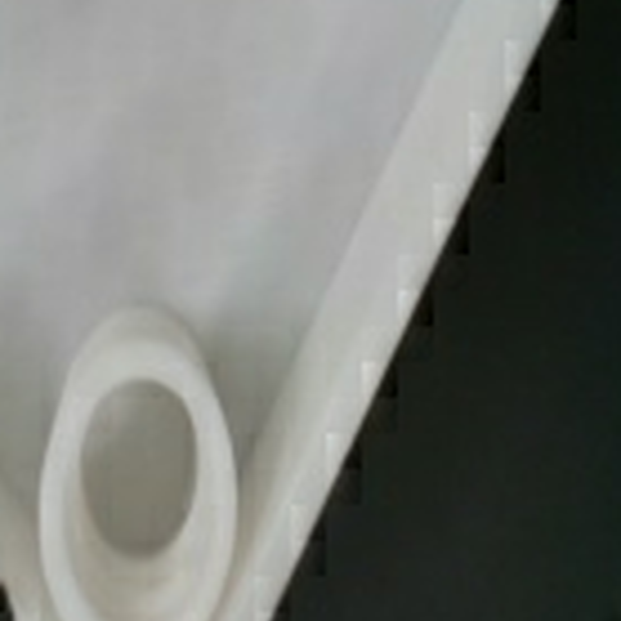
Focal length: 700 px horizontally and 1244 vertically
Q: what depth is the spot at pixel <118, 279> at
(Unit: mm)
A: Looks like 141 mm.
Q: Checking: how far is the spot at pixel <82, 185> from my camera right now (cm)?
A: Maybe 13.7 cm.
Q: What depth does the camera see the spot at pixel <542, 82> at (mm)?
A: About 162 mm from the camera.
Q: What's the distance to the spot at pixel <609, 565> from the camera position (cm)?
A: It's roughly 17.7 cm from the lens.
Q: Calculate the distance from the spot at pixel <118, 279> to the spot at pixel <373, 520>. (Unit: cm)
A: Somewhere around 6.4 cm.
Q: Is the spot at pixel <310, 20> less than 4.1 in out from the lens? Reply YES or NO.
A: NO
